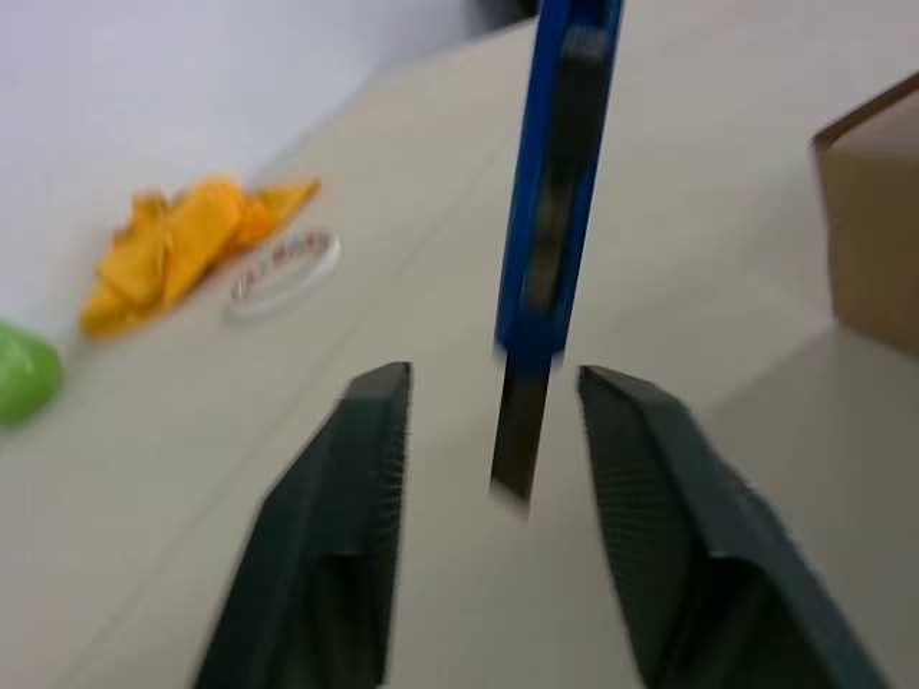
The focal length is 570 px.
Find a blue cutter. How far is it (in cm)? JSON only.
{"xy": [579, 29], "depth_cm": 8.1}
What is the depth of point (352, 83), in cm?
87.0
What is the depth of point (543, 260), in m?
0.09
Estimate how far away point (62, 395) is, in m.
0.46
